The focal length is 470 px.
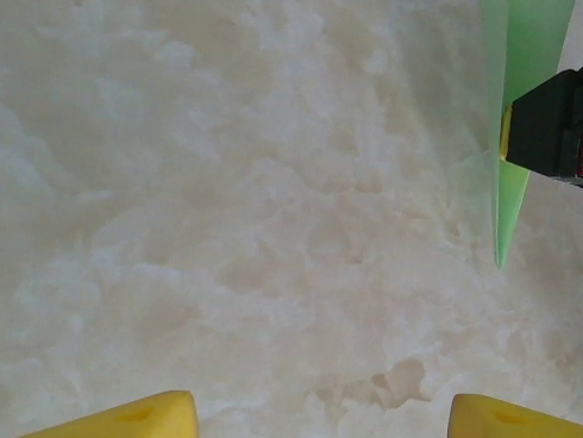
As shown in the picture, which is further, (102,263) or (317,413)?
(317,413)

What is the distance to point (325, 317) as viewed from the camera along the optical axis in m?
0.252

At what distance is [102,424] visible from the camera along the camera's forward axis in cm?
7.6

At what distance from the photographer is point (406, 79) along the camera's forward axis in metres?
0.322

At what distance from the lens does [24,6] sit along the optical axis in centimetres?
21.9

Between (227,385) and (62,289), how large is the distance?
0.084m

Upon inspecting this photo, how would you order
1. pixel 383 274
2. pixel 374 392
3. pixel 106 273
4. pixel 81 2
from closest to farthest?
pixel 106 273
pixel 81 2
pixel 374 392
pixel 383 274

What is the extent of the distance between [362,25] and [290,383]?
23.1cm

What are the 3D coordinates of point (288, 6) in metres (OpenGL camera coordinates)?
(-0.001, 0.127, -0.288)

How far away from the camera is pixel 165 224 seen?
0.224 metres

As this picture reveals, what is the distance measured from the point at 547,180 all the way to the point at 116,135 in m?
0.329

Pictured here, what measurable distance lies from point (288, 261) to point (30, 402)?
130 millimetres

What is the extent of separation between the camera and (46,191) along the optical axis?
20.5 centimetres

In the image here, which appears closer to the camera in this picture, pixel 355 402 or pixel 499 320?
pixel 355 402

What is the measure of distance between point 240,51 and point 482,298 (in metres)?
0.220

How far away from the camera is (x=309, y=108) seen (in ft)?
0.914

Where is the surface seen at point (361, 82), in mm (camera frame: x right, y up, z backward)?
(45, 87, -302)

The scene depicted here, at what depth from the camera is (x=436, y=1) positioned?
0.356 meters

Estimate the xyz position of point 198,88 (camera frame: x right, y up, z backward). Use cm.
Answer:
(-4.8, 6.7, -24.9)

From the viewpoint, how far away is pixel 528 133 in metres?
0.262

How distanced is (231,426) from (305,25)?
0.230m

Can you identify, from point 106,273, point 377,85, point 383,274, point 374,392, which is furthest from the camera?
point 377,85

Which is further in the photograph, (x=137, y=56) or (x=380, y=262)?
(x=380, y=262)
